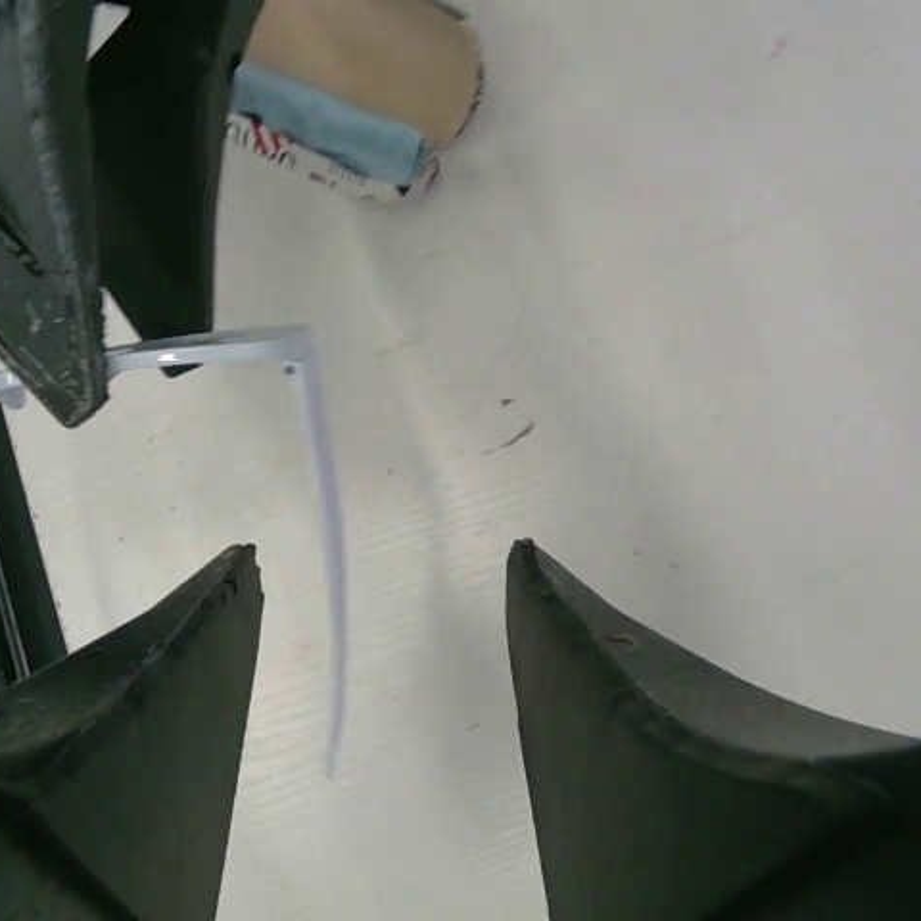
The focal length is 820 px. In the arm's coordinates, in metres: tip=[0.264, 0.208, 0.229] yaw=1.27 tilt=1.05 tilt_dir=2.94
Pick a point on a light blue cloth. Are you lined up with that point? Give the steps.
Light blue cloth: pixel (361, 139)
Where the gripper would land if lowered straight down: (465, 601)
Error right in the image ≈ -0.041 m
Error up in the image ≈ 0.211 m
Image right, in the arm's axes = (cos(yaw), sin(yaw)) = (cos(1.27), sin(1.27)) = (0.296, 0.955)
Image up, in the arm's axes = (-sin(yaw), cos(yaw)) = (-0.955, 0.296)
Move = error right * image right + error up * image up = -0.041 * (0.296, 0.955) + 0.211 * (-0.955, 0.296) = (-0.214, 0.023) m
Target = tip + move = (0.264, 0.208) + (-0.214, 0.023) = (0.050, 0.231) m
Length of the move = sqrt((-0.214)^2 + 0.023^2) = 0.215 m
Lined up (within 0.02 m)? 0.215 >= 0.02, so no
